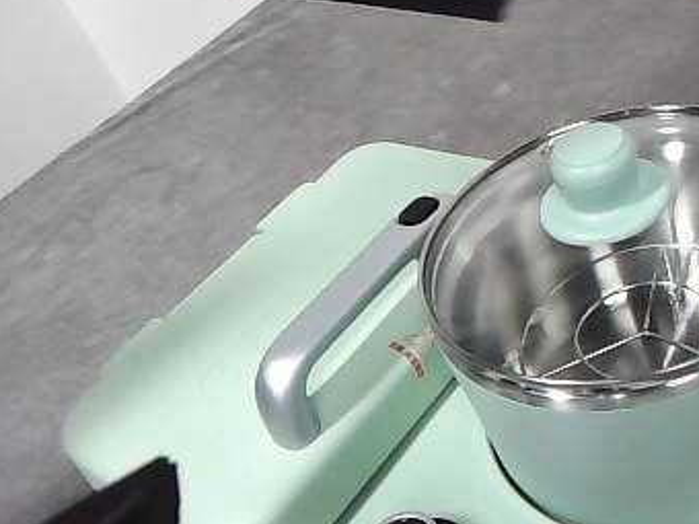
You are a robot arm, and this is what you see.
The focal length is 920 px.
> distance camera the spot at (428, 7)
about 298 millimetres
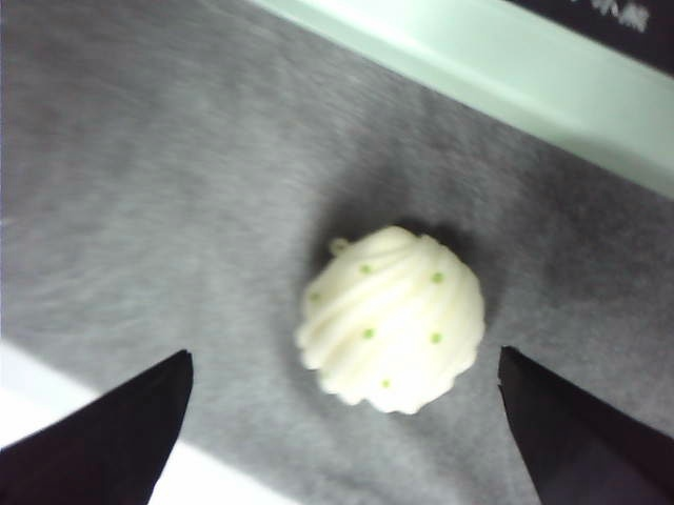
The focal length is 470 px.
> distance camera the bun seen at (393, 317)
about 135 millimetres
